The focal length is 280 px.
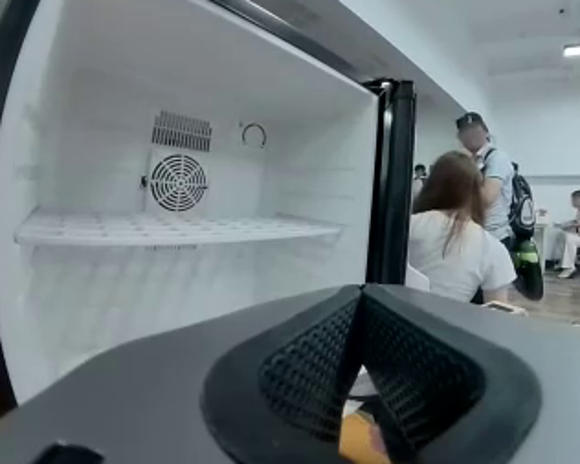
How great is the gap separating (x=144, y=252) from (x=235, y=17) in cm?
33.1

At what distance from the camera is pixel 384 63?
1.873m

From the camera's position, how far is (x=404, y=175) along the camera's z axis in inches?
13.86

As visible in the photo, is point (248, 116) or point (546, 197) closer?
point (248, 116)

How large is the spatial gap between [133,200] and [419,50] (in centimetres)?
243.9

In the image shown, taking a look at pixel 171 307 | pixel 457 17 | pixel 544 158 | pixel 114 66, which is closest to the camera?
pixel 114 66

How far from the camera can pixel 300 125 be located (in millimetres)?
445

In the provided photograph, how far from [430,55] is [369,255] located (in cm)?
253.7

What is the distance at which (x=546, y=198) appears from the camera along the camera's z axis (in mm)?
3207

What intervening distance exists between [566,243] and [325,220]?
4.558 m

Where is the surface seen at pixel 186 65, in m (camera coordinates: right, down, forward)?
(-0.129, -0.181, 0.282)

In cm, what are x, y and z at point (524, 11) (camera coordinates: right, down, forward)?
(276.8, -254.5, 183.0)

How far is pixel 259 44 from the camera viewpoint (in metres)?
0.231

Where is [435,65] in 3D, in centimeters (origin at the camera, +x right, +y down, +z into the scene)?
(135.2, -155.0, 203.6)

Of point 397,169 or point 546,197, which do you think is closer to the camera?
point 397,169

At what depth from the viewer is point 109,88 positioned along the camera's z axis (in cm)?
31.6

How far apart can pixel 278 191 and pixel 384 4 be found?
1914mm

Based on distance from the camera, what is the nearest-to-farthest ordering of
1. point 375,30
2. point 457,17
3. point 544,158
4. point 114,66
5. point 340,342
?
point 340,342, point 114,66, point 375,30, point 457,17, point 544,158

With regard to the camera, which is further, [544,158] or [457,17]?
[544,158]

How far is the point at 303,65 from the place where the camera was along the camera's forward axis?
26.6 centimetres

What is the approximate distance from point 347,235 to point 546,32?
14.339ft

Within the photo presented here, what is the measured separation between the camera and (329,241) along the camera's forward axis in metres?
0.424

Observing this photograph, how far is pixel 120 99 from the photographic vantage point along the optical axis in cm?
32.9
